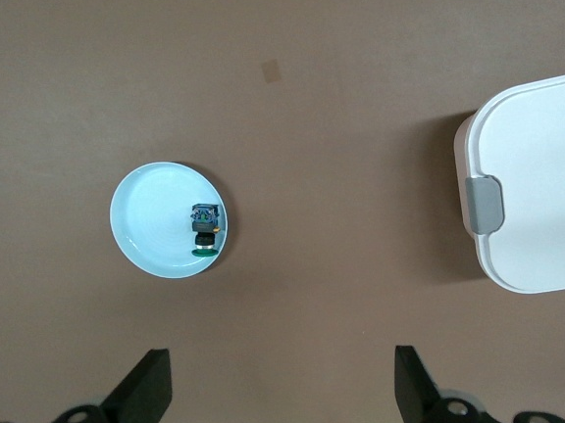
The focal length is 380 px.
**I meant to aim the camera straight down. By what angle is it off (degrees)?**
14

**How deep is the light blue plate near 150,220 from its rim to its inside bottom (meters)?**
0.014

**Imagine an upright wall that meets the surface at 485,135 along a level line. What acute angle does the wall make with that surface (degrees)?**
88

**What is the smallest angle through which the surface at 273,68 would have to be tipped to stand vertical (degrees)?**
90

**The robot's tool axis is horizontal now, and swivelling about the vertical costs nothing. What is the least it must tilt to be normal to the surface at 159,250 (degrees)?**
90

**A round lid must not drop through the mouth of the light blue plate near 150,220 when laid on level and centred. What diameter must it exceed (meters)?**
0.172

